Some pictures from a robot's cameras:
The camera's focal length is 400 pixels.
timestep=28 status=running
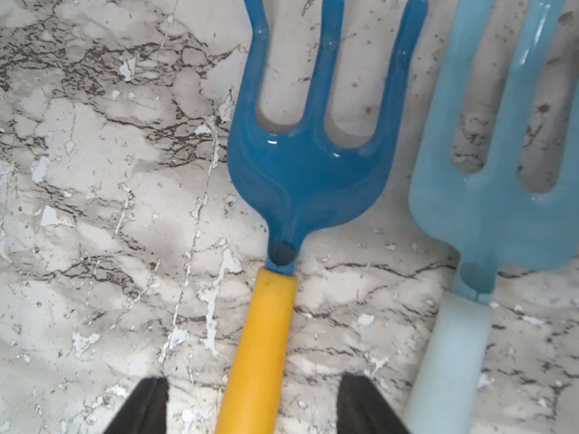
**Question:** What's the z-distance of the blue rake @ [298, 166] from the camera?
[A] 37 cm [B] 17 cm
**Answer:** [B] 17 cm

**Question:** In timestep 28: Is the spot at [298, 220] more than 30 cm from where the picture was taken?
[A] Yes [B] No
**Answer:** [B] No

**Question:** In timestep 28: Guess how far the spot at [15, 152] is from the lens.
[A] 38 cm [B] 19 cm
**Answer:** [B] 19 cm

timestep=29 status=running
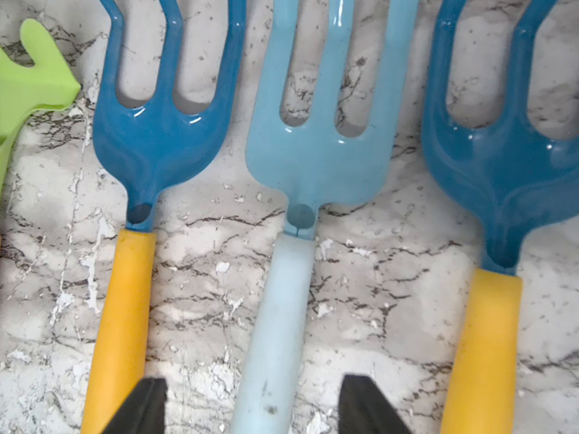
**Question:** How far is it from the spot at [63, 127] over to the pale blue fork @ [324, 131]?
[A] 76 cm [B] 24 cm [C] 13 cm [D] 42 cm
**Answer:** [C] 13 cm

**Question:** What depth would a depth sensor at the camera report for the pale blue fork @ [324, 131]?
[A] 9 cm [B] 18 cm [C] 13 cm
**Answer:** [B] 18 cm

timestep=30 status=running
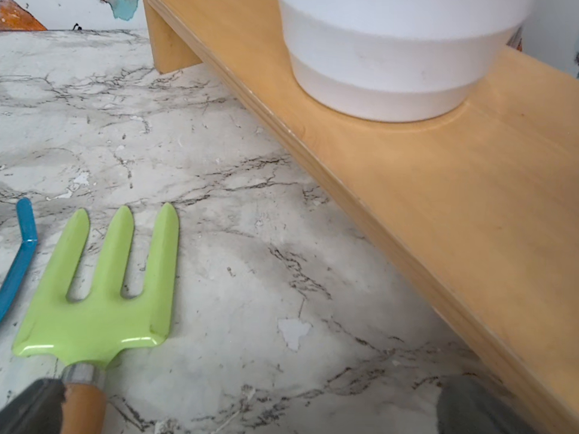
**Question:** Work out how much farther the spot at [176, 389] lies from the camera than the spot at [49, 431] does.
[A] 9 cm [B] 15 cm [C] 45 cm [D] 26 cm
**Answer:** [A] 9 cm

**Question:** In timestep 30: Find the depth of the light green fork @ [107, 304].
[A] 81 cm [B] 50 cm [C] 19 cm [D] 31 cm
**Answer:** [C] 19 cm

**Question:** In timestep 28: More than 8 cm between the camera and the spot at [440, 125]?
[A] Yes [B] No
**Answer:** [A] Yes

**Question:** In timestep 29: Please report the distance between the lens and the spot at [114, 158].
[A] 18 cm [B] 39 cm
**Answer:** [A] 18 cm

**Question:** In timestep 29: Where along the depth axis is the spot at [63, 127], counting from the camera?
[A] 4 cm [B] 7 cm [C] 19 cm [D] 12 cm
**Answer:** [C] 19 cm

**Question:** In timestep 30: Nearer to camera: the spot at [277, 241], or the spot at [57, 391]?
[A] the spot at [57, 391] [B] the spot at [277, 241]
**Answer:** [A] the spot at [57, 391]

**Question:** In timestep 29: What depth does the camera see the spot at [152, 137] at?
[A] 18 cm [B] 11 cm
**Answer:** [A] 18 cm

